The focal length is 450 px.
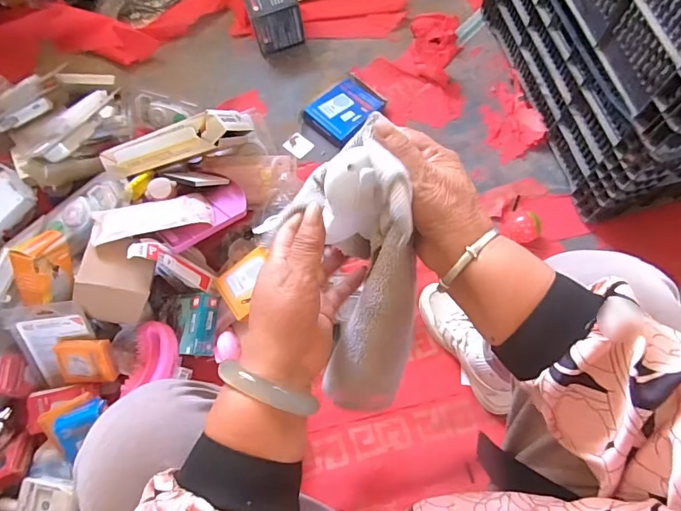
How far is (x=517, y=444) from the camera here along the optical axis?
0.417 meters

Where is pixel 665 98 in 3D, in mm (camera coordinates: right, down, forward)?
(455, -220, 618)

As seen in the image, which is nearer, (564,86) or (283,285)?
(283,285)

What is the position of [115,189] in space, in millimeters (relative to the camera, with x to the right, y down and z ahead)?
(-407, -120, 812)

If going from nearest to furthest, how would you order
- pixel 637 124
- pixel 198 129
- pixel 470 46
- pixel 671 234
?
1. pixel 637 124
2. pixel 198 129
3. pixel 671 234
4. pixel 470 46

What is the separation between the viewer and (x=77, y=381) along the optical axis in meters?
0.746

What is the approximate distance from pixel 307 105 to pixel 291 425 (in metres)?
0.803

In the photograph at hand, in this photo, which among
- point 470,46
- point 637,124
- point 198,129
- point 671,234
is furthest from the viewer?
point 470,46

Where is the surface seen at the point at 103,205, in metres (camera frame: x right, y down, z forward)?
(-0.429, -0.090, 0.813)

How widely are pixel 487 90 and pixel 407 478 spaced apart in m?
0.830

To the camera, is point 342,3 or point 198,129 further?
point 342,3

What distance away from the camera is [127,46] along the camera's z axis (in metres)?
1.067

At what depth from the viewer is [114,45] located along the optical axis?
1070mm

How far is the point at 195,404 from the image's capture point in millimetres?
357

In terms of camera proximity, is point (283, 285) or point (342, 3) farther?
point (342, 3)

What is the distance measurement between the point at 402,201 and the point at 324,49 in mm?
899

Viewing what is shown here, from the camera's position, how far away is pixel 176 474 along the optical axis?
11.59 inches

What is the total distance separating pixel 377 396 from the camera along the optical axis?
387 millimetres

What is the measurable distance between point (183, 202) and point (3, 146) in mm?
505

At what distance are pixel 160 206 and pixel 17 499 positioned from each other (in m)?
0.515

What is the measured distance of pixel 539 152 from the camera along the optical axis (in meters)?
0.938

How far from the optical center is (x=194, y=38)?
3.660ft

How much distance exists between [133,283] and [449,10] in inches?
37.81
